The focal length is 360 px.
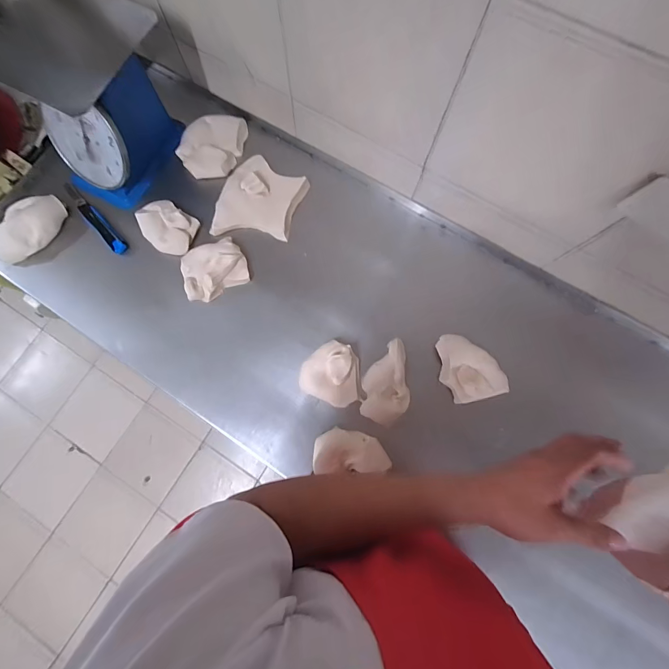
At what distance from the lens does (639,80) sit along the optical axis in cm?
37.2

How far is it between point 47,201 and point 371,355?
75.4 centimetres

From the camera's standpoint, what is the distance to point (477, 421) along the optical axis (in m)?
0.730

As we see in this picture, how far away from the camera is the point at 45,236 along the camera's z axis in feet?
2.398

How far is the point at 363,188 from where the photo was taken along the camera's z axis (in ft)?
2.559

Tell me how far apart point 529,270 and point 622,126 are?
34.9 cm

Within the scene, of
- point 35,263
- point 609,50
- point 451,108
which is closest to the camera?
point 609,50

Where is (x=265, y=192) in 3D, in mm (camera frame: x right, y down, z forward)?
(-152, -309, 757)

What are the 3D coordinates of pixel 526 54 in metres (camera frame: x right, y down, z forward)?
(0.221, -0.323, 0.407)

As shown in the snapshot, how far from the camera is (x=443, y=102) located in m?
0.517

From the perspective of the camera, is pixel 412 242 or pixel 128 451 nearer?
pixel 412 242

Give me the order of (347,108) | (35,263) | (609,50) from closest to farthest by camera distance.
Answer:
(609,50) < (347,108) < (35,263)

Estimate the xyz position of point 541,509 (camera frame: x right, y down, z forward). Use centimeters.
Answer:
(19.1, 16.1, 34.6)

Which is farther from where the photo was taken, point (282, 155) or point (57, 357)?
point (57, 357)

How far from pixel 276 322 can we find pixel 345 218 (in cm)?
27.3

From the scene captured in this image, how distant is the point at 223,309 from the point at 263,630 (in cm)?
61.0

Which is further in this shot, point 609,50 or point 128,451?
point 128,451

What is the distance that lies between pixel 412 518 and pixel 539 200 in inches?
20.44

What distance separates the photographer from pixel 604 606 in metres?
0.673

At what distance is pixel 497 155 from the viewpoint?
550mm

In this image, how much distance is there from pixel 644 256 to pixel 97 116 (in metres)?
0.969

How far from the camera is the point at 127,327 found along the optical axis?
0.710 meters

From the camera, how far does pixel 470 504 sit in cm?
36.4
